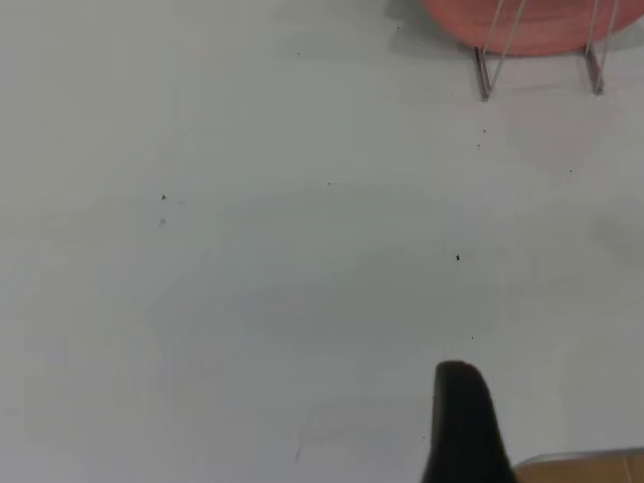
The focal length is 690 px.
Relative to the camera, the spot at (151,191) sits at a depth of 51.6 cm.
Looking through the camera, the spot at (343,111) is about 53.8 cm away.
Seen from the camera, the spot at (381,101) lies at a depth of 54.0 cm.
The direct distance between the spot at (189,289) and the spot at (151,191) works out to 8.8 cm.
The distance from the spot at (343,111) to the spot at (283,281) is 15.0 cm.
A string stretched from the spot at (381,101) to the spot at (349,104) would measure 2.6 cm.
